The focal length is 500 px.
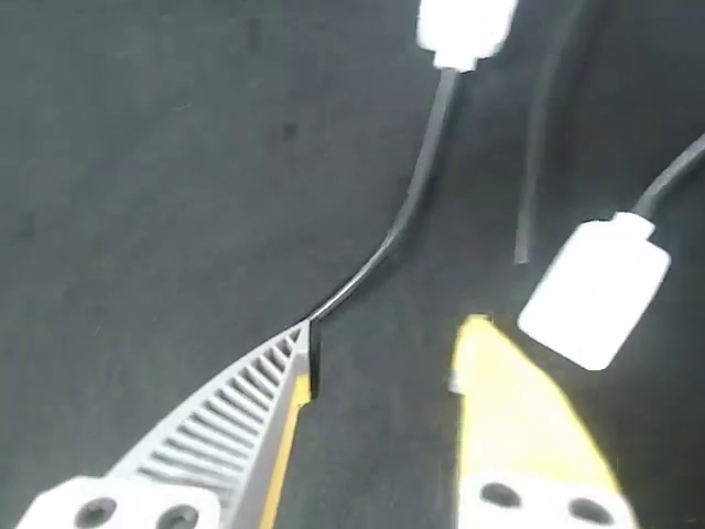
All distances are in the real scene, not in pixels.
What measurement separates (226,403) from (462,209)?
0.13 meters

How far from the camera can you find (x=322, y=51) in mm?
199

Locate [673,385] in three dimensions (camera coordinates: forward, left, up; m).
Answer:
(0.194, -0.128, -0.049)

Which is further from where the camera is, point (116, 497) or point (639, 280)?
point (639, 280)

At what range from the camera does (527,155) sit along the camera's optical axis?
0.19m

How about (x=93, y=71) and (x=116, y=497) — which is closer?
(x=116, y=497)

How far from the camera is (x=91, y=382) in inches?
8.64

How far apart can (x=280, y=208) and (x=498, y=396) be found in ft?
0.44

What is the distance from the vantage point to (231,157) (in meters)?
0.21

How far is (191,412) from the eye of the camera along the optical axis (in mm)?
97

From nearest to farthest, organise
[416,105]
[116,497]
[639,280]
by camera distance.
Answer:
[116,497]
[639,280]
[416,105]

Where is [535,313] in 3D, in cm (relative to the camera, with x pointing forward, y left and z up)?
(18.6, -7.2, -2.0)

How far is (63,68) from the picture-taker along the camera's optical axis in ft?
0.69

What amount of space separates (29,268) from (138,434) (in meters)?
0.09

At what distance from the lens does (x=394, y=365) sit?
0.671ft

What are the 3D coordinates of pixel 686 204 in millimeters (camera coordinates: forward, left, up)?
(189, -130, 20)

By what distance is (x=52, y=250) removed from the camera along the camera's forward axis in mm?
217

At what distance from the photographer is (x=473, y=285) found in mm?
199

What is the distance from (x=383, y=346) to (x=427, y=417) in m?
0.03

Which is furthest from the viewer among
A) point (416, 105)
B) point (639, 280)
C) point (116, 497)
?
point (416, 105)

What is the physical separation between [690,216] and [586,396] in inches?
3.09

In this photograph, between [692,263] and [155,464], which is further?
[692,263]

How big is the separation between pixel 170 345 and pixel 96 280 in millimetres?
42
